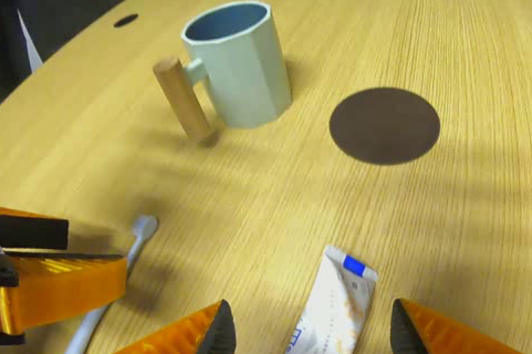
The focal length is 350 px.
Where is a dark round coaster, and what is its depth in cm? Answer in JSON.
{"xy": [384, 124], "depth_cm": 30.3}
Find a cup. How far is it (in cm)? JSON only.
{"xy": [217, 50], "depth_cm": 26.5}
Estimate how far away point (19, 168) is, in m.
0.370
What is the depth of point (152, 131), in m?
0.357
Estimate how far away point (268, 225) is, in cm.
26.0
